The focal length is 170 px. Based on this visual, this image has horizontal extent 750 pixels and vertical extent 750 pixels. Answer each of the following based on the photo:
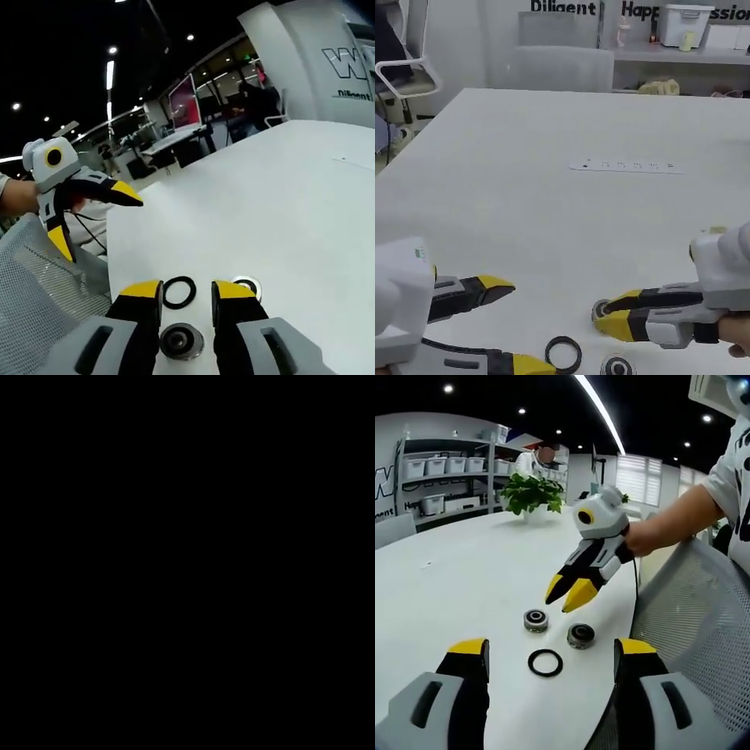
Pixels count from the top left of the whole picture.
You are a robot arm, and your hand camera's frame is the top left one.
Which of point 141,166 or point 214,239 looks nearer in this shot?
point 214,239

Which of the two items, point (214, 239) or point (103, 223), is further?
point (103, 223)

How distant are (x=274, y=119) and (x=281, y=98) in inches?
18.32

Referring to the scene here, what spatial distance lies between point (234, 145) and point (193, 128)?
0.19 metres

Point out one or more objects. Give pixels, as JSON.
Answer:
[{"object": "brighter wheel", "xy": [249, 284]}, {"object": "ring", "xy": [179, 277]}, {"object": "darker wheel", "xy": [181, 341]}]

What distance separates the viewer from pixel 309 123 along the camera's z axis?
701mm

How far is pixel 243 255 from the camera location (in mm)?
196

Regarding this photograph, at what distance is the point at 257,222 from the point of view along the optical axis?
0.24m

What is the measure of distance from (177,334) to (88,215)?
819mm

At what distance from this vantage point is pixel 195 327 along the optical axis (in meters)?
0.13

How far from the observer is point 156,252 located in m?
0.26

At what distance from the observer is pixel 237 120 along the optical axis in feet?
6.08

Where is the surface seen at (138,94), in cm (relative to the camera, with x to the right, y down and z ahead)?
(-140.7, -274.4, 410.7)

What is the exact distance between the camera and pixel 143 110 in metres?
4.68

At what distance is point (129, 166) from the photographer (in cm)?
337.4

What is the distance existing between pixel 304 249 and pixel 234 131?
1960 mm

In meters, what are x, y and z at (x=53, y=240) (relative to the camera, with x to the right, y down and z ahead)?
(-0.146, 0.054, 0.128)

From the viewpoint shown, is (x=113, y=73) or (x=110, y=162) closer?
(x=113, y=73)
